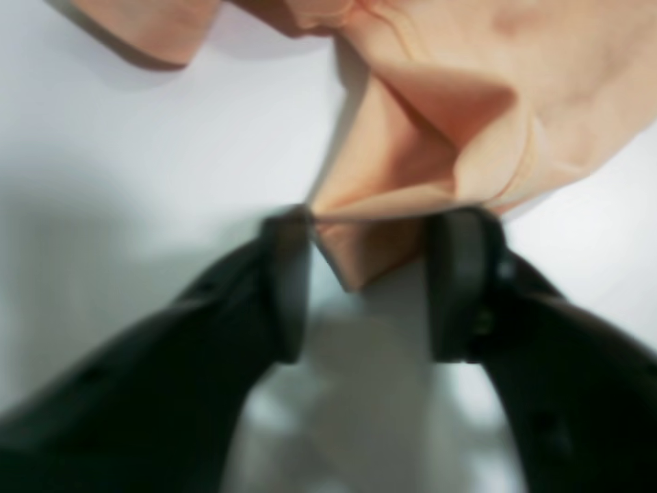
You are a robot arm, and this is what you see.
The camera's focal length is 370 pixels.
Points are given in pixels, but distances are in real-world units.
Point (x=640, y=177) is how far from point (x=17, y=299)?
202 mm or so.
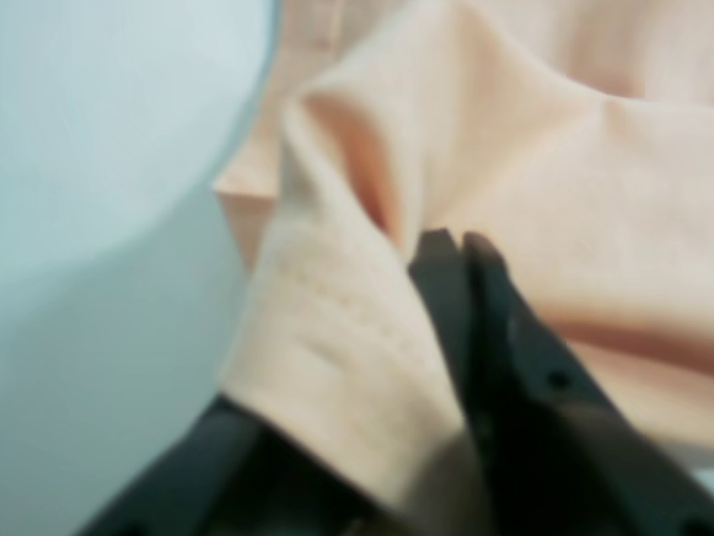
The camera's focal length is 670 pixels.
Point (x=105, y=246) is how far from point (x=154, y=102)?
48 mm or so.
